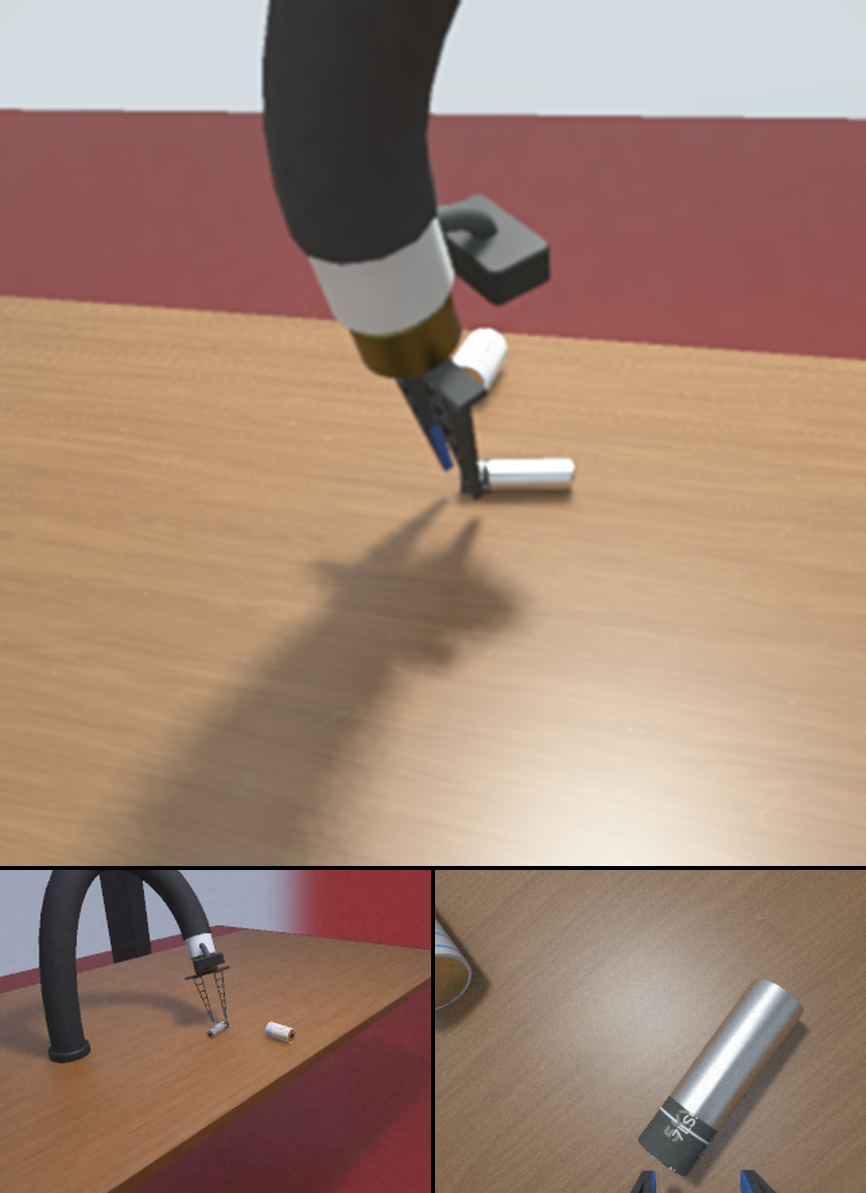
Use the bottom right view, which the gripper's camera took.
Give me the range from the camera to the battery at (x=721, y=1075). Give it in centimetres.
13.3 centimetres
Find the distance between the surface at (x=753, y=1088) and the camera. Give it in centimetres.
15.0 centimetres
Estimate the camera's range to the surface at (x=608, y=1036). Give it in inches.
6.6 inches
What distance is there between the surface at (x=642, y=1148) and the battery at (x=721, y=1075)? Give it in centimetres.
4.5 centimetres
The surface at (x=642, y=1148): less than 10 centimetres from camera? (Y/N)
N
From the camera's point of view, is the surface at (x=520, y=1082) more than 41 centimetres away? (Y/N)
N
